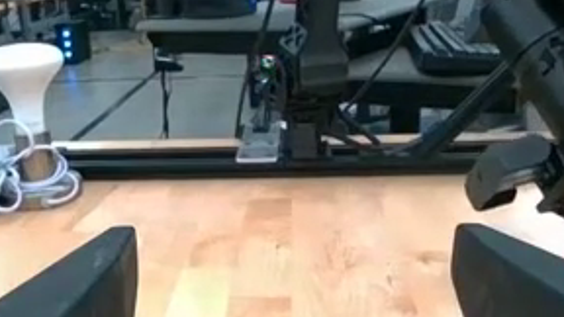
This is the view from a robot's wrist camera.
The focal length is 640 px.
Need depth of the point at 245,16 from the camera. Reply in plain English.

Seen from the camera, the point at 245,16 lies at a depth of 1235 mm.

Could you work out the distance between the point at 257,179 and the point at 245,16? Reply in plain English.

Between the point at 257,179 and the point at 245,16, the distance is 560 mm.

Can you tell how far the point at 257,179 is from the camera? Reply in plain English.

The point at 257,179 has a depth from the camera of 767 mm.

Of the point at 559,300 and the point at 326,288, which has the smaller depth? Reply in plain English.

Comparing the point at 559,300 with the point at 326,288, the nearer to the camera is the point at 559,300.

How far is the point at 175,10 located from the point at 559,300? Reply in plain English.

In the real scene, the point at 175,10 and the point at 559,300 are separated by 1251 mm, point to point.

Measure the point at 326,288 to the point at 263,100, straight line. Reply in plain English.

As the crow flies, the point at 326,288 to the point at 263,100 is 348 mm.

